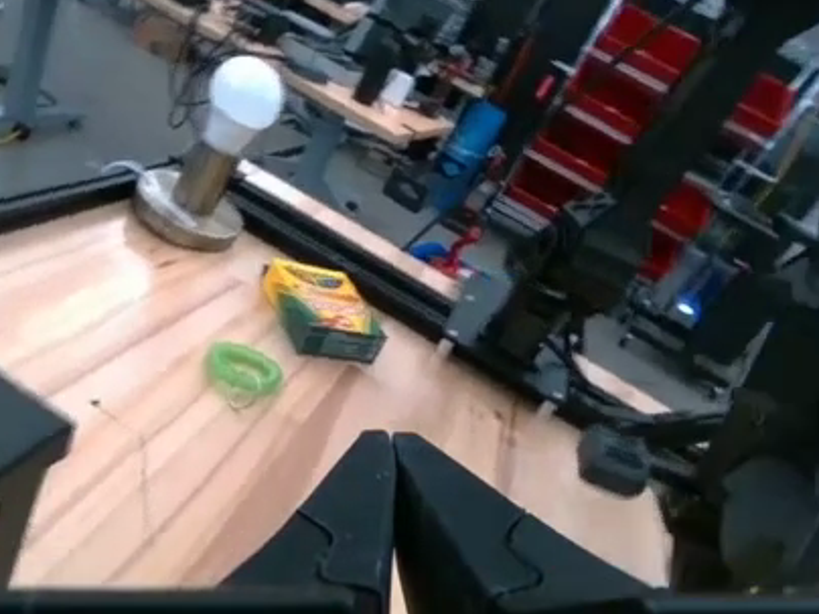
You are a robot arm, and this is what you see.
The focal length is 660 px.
From this photo, how wide is the yellow crayon box at (325, 315)? Report lengths in cm. Leave out the unit.
8.7

What distance is the yellow crayon box at (325, 315) from the camera at? Report lengths in cm. Leave out the unit.
50.8

